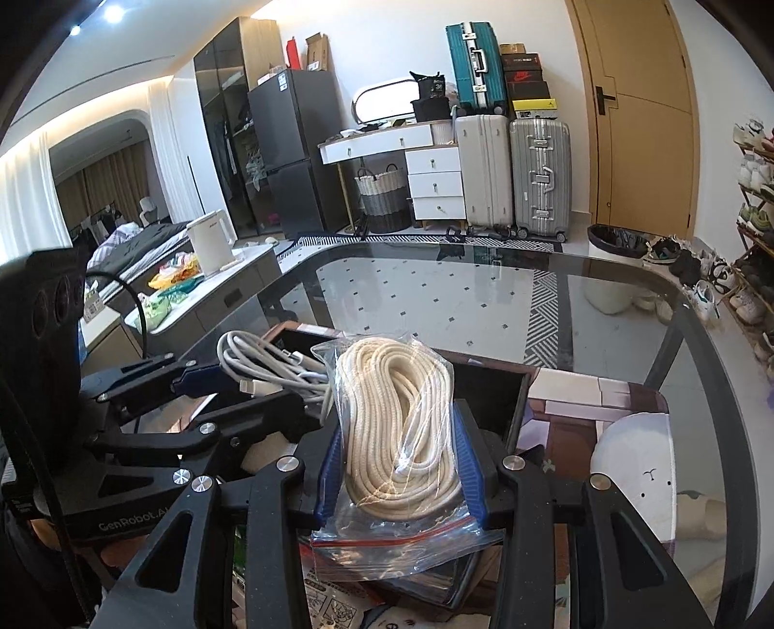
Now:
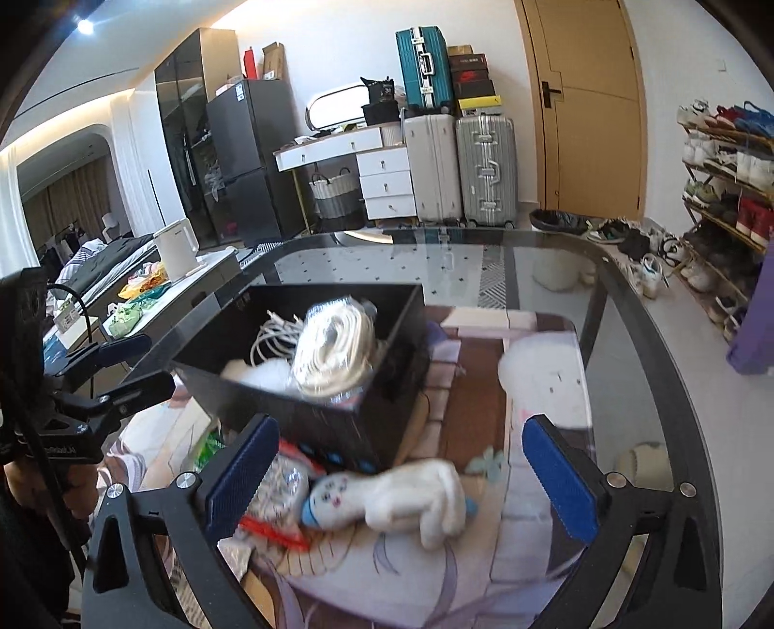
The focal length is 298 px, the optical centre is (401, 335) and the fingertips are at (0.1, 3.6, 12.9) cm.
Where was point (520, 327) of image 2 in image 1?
[613, 405]
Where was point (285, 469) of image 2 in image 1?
[335, 601]
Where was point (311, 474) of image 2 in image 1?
[368, 607]
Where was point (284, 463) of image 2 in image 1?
[333, 594]
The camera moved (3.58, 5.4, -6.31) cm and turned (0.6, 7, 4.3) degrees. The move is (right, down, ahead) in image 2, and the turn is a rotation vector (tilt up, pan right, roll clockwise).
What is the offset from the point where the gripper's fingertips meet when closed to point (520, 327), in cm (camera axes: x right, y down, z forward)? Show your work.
Same point in image 1: (613, 405)
Lens distortion: too large to triangulate
Depth by eye ≈ 27.4 cm
Right of the camera ≈ 11.5 cm
Down from the camera ≈ -0.7 cm
Offset = (right, down, depth) − fingertips = (11.5, -0.7, 27.4) − (0.1, 3.6, 12.9) = (11.4, -4.3, 14.5) cm
If I closed now, would that point be between the fingertips? no
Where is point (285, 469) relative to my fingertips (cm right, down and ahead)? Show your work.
Same point in image 1: (335, 601)
Lens distortion: too large to triangulate
Depth by eye ≈ 15.8 cm
Right of the camera ≈ -7.1 cm
Down from the camera ≈ 8.2 cm
Offset = (right, down, depth) − fingertips = (-7.1, 8.2, 15.8) − (0.1, 3.6, 12.9) = (-7.2, 4.6, 2.9) cm
If I closed now, would that point be between the fingertips? no
